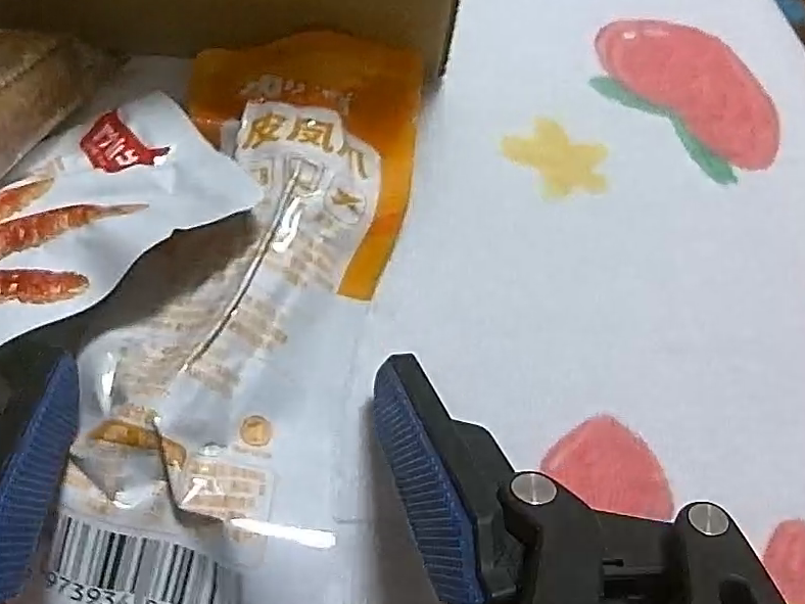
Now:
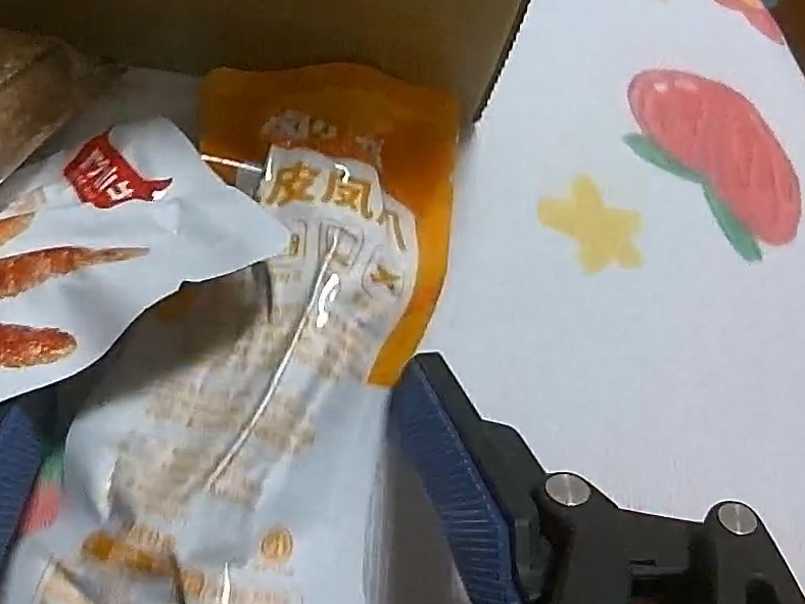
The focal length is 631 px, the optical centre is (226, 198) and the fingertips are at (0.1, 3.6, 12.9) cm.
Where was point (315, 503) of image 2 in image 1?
[291, 396]
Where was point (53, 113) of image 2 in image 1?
[67, 98]
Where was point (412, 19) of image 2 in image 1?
out of view
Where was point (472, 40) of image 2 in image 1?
out of view
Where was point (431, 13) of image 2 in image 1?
out of view
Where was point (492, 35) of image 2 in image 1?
out of view
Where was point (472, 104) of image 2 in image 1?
[433, 58]
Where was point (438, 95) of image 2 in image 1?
[400, 52]
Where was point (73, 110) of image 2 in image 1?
[83, 95]
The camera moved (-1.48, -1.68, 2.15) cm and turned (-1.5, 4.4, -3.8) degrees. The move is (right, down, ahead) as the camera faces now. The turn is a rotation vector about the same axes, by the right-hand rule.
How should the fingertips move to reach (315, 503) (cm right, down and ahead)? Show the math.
Same point in image 1: (291, 396)
Lens distortion: too large to triangulate
Depth by eye ~ 10.5 cm
Right of the camera ~ 1.6 cm
Down from the camera ~ 5.6 cm
From the fingertips = (right, down, depth) - fingertips = (1.6, 5.6, 10.5) - (0.1, 3.6, 12.9) = (1.5, 2.0, -2.4) cm
Between the fingers? maybe
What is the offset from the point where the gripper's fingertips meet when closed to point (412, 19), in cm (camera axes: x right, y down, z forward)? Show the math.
Same point in image 1: out of view, so can't triangulate
Depth by eye ~ 14.1 cm
Right of the camera ~ 4.4 cm
Down from the camera ~ -4.2 cm
From the fingertips = (right, down, depth) - fingertips = (4.4, -4.2, 14.1) - (0.1, 3.6, 12.9) = (4.3, -7.8, 1.2) cm
Between the fingers? no
